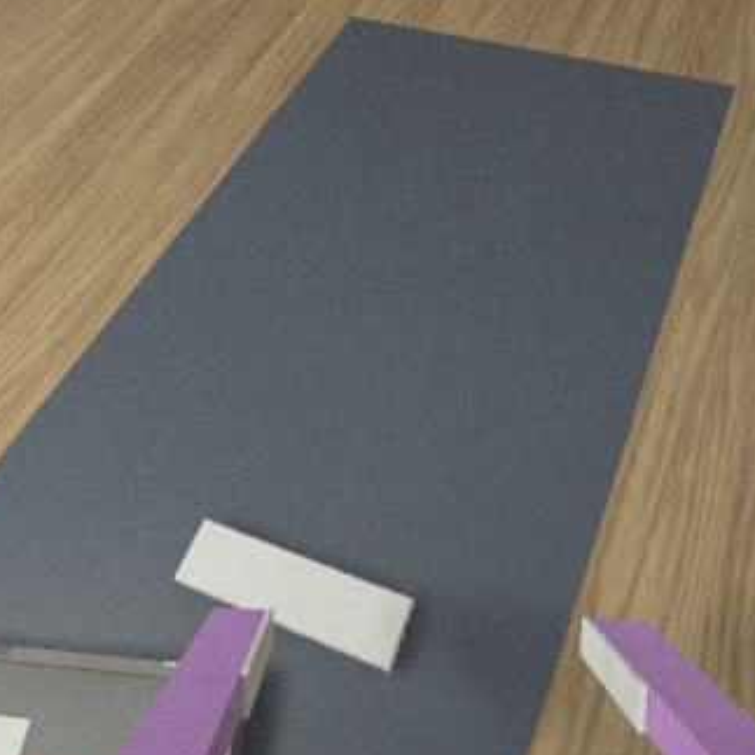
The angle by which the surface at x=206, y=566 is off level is 0°.
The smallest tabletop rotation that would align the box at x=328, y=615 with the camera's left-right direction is 21°.
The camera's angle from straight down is 32°.
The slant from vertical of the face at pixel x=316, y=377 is 90°.
